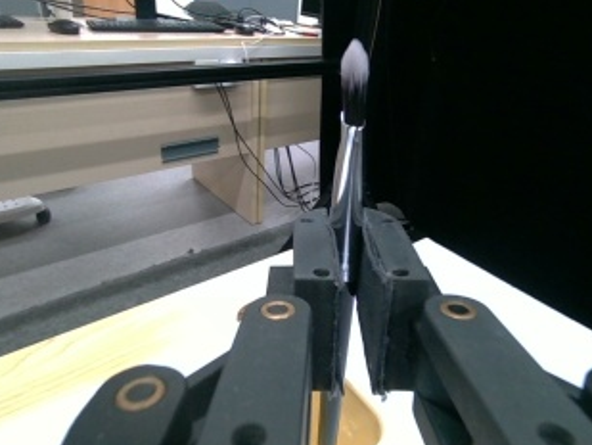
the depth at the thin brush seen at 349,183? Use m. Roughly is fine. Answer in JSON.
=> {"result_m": 0.10}
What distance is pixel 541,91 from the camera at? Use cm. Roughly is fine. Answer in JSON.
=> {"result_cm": 96}
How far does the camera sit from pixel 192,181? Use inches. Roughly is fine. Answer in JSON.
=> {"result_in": 85}
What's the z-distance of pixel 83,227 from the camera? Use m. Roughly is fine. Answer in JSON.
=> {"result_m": 1.70}
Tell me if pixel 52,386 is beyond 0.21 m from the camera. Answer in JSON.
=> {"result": true}
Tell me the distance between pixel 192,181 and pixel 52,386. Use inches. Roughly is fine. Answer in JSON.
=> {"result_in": 74}
